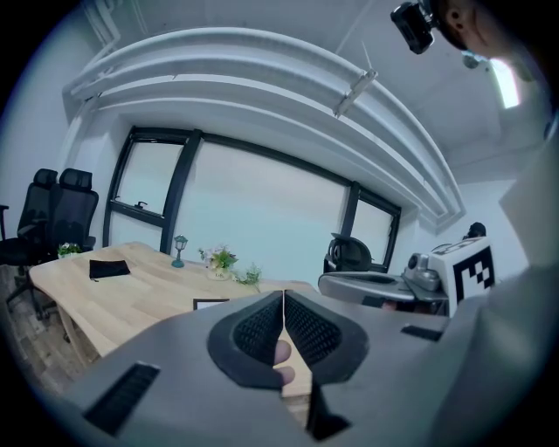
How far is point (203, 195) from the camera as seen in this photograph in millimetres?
1046

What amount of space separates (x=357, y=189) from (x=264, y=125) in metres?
1.104

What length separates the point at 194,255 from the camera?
3.434 feet

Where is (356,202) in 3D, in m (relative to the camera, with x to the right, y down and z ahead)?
(0.798, -0.232, 1.287)

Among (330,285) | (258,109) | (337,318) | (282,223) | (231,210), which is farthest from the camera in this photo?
(282,223)

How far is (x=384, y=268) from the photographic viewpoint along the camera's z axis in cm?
146.0

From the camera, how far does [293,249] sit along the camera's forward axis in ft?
4.061

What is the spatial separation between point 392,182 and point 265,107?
54.35 inches

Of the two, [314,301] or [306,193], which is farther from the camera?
[306,193]

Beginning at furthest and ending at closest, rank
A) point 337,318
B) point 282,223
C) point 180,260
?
point 282,223, point 180,260, point 337,318

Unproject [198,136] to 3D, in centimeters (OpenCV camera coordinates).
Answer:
(-75.3, -79.5, 93.4)

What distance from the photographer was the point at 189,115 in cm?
72.9

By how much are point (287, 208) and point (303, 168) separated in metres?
0.415

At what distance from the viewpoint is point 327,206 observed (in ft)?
4.267

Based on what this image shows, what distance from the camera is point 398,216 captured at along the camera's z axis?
57.07 inches

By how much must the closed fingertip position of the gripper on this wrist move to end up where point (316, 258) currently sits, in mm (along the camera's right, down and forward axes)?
(344, 300, 1186)

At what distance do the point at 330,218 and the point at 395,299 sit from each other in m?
1.295

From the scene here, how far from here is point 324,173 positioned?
121.8cm

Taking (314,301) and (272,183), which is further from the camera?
(272,183)

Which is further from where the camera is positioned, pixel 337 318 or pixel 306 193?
pixel 306 193

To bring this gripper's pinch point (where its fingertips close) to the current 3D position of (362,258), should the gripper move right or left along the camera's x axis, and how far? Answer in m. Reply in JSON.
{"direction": "right", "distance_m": 0.356}

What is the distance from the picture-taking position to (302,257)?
1263mm

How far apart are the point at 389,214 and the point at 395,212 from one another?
76 millimetres

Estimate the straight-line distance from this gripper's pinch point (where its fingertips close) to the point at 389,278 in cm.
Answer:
13.3

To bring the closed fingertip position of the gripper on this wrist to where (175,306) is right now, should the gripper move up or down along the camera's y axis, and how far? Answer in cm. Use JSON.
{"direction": "down", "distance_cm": 24.2}

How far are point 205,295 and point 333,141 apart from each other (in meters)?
1.311

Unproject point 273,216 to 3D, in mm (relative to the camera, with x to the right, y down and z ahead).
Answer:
(-77, -69, 1187)
